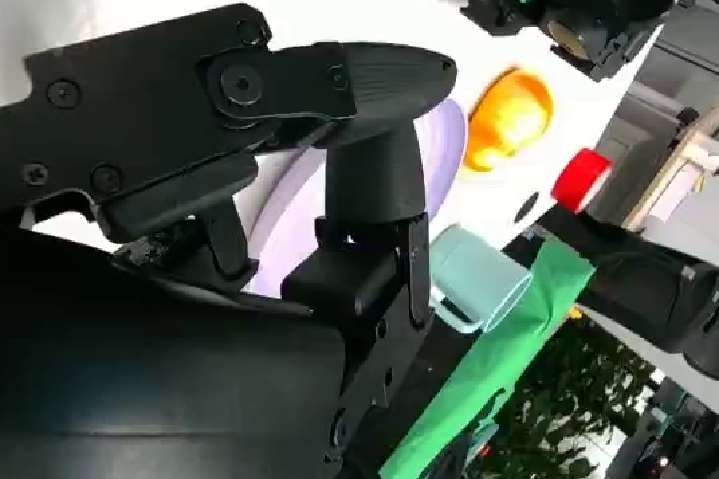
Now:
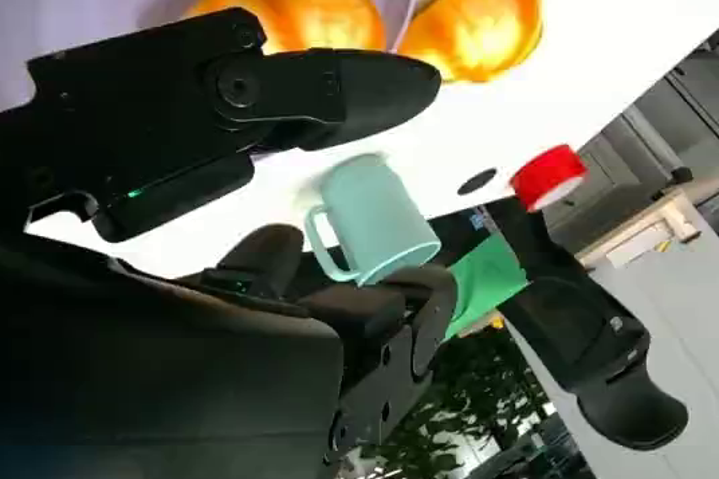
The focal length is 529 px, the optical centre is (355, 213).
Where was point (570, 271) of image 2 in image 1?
[627, 243]
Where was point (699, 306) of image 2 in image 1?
out of view
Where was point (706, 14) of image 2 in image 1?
hidden
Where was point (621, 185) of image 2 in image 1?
[636, 145]
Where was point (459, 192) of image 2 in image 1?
[515, 221]
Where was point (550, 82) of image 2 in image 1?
[560, 115]
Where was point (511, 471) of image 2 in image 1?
[647, 455]
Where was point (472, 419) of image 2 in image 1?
[588, 415]
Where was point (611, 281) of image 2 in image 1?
[664, 234]
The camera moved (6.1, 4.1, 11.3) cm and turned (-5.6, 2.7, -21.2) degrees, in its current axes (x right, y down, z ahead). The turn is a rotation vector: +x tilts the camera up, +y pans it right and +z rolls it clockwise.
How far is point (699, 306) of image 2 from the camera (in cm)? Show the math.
Match in image 1: out of view, so can't triangulate
Depth ≈ 214.6 cm
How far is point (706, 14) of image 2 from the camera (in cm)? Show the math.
Match in image 1: hidden, so can't triangulate
Depth ≈ 53.9 cm
